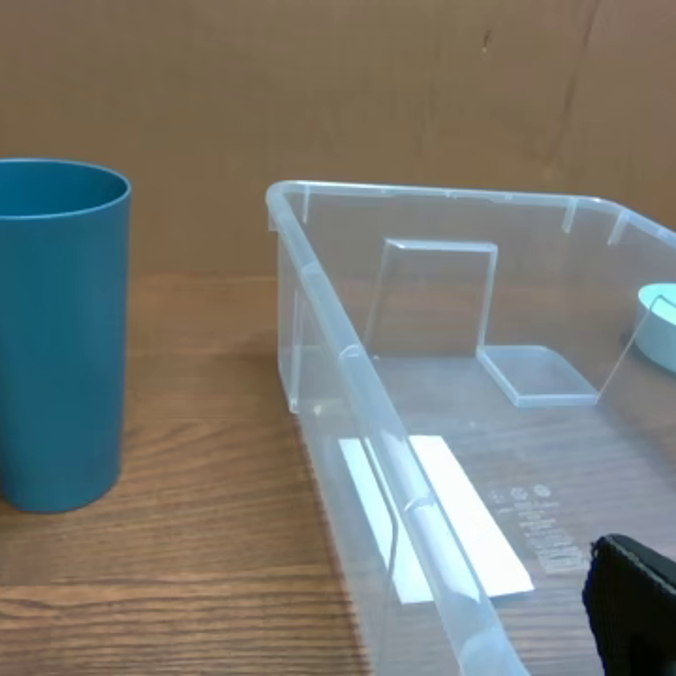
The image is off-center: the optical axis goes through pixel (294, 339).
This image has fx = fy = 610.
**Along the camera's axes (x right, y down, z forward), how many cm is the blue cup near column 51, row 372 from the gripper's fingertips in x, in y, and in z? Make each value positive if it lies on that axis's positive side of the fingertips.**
[-11.0, -1.9, 18.2]

